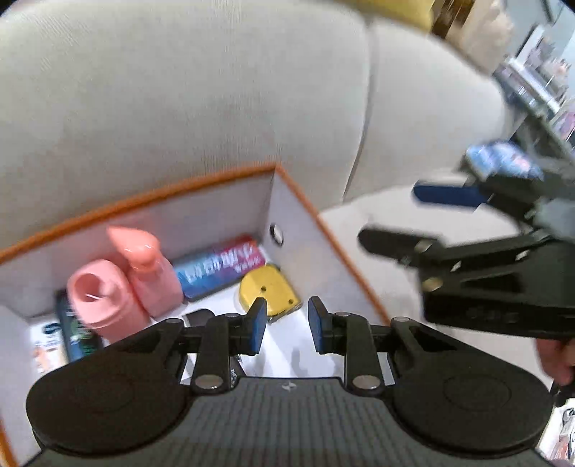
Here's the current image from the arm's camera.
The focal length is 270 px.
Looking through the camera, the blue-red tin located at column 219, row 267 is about 10 in away.
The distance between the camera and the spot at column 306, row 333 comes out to 10 in.
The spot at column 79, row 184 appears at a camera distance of 8 in.
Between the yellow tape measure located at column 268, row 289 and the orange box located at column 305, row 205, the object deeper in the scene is the yellow tape measure.
